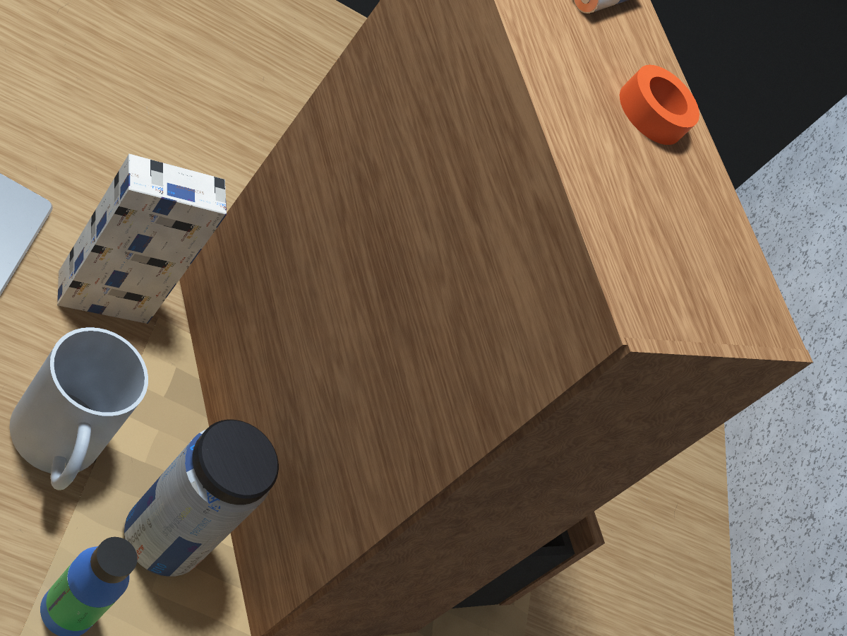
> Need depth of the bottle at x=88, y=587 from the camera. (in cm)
92.5 cm.
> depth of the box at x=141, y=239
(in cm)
107.1 cm.
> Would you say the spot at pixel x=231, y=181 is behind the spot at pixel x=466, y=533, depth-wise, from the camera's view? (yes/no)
Yes.
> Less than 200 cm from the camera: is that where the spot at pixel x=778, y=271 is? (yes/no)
Yes.
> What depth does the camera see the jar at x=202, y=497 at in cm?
95.4 cm.
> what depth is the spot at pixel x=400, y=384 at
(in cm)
90.8 cm.
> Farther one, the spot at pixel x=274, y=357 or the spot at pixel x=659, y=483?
The spot at pixel x=659, y=483.
